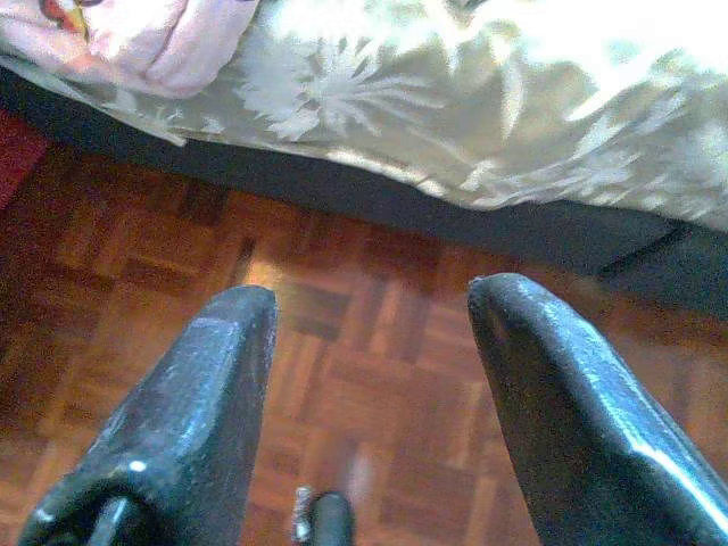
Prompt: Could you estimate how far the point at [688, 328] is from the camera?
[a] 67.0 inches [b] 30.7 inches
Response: b

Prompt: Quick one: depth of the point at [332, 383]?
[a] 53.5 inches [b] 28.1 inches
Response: b

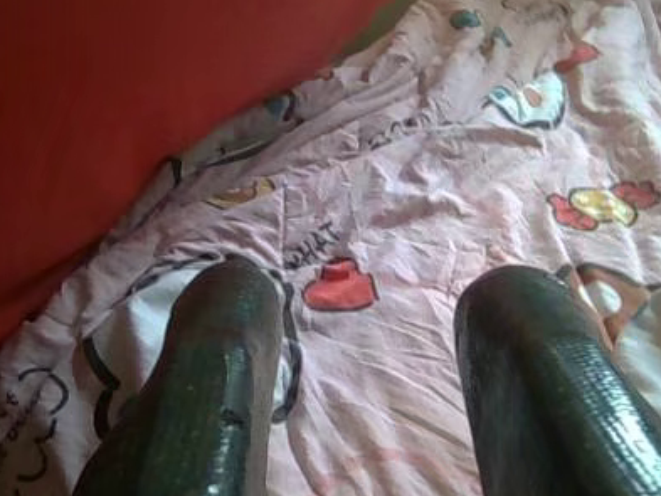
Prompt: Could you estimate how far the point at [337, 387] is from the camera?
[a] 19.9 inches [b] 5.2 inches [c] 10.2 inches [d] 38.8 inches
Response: a

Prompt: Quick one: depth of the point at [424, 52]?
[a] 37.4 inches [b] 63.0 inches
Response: a

